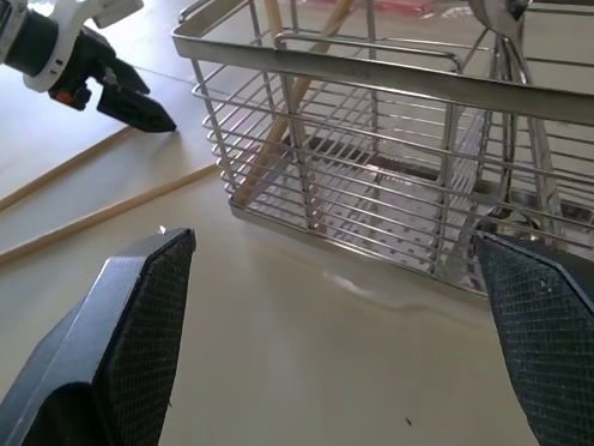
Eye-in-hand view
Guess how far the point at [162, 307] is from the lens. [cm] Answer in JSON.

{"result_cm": 8}

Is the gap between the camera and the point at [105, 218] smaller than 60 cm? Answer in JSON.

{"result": true}

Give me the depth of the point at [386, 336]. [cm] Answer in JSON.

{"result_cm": 25}

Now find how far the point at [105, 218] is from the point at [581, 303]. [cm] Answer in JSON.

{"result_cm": 34}

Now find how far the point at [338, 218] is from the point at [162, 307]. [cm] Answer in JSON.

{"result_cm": 24}

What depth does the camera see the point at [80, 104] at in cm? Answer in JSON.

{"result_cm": 39}

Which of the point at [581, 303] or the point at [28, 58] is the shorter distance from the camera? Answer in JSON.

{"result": "point at [581, 303]"}

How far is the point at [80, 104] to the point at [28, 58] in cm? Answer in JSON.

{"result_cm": 6}

